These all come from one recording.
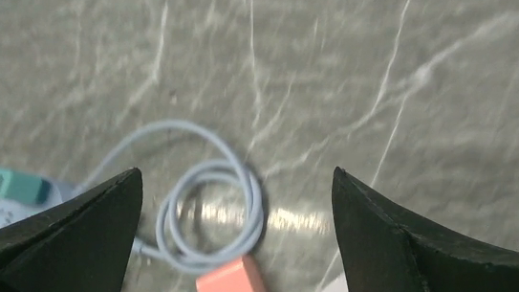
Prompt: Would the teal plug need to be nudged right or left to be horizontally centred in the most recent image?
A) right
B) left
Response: A

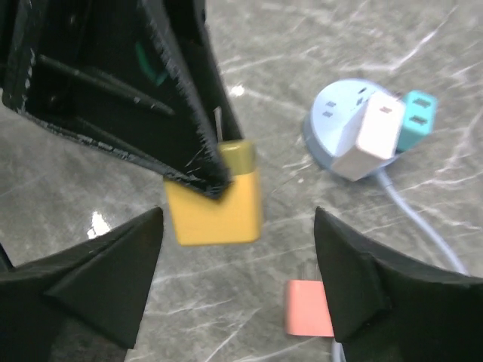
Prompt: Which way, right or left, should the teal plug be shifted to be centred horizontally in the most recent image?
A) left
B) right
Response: A

